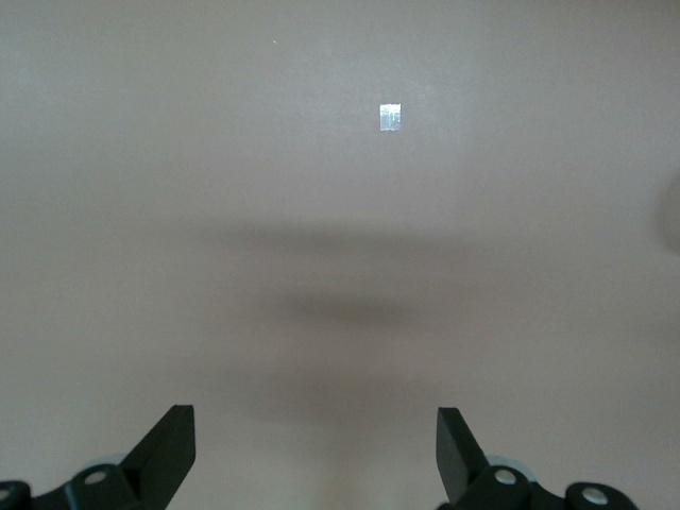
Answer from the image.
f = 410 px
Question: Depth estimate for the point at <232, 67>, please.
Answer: 0.485m

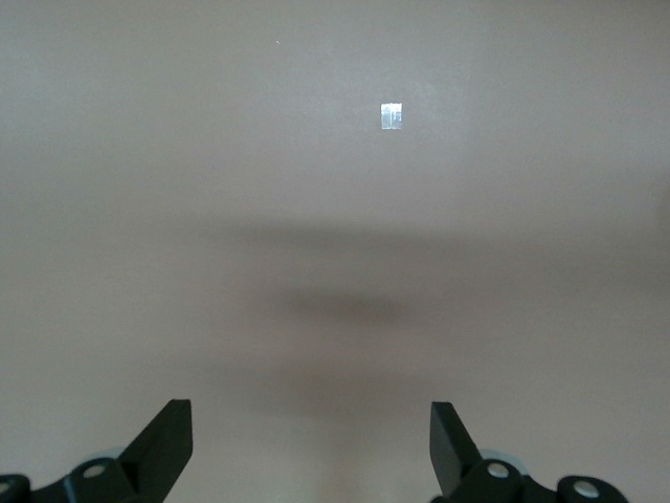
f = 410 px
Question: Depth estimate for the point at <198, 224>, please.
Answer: 0.535m

